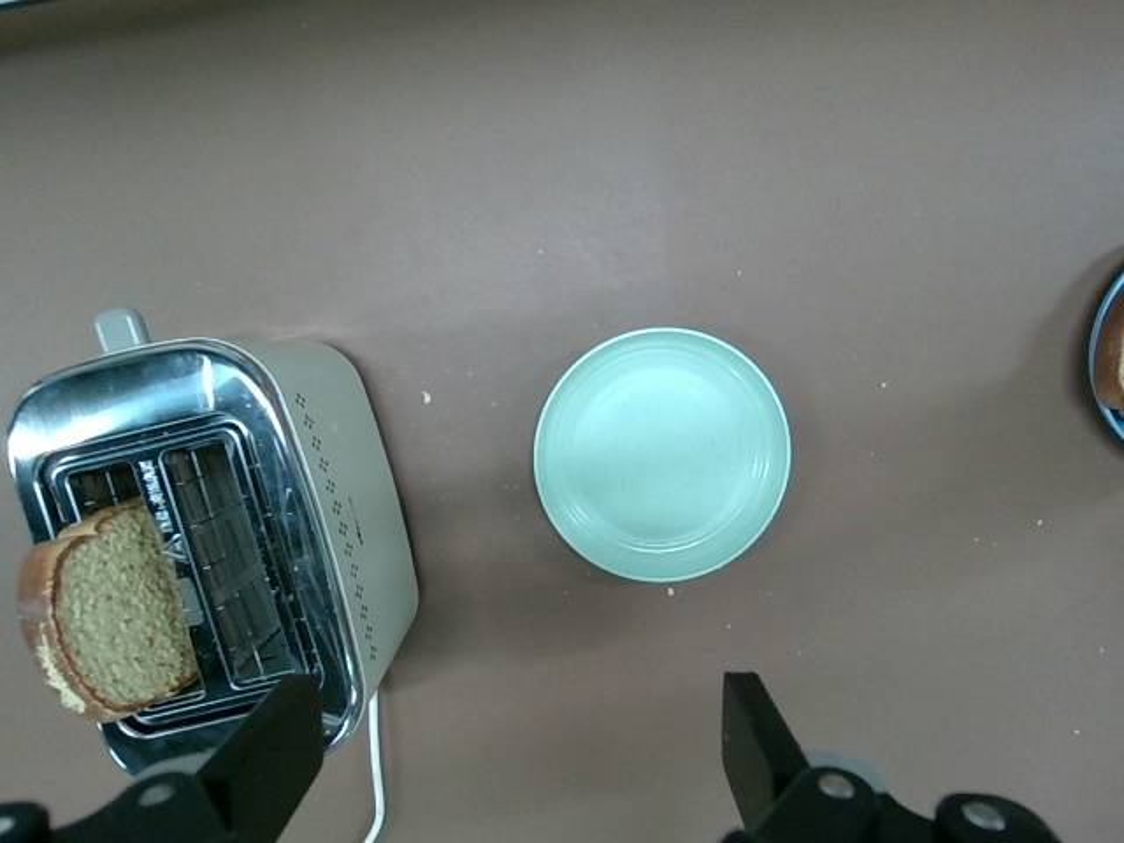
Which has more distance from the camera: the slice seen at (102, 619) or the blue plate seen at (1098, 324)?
The blue plate.
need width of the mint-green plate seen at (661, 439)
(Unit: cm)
19.8cm.
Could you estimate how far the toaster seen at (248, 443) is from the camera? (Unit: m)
0.363m.
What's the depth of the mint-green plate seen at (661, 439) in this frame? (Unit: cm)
54.2cm.
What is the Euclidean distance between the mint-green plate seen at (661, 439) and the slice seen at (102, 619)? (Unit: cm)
38.0cm.
